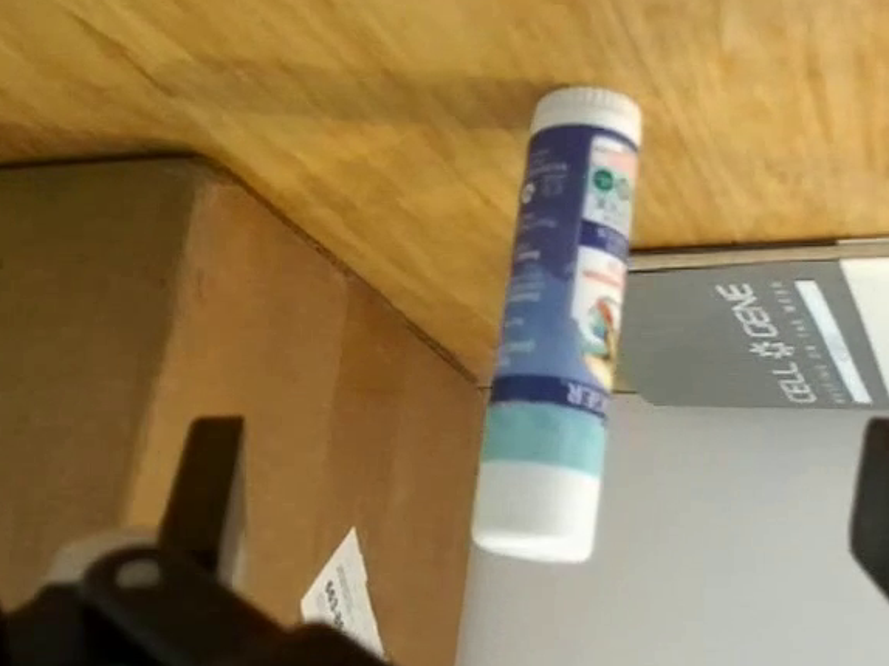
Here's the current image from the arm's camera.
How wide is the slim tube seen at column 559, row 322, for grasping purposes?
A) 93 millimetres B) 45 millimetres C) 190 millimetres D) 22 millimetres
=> D
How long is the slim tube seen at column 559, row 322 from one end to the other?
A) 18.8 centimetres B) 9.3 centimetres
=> B
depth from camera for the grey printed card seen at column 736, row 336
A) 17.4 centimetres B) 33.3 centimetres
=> B
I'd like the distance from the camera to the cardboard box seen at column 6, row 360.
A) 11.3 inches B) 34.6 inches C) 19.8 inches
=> A
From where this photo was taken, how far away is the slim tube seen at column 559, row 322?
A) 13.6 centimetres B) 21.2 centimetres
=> B
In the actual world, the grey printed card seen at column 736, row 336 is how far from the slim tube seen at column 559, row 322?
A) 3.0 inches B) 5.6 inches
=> B
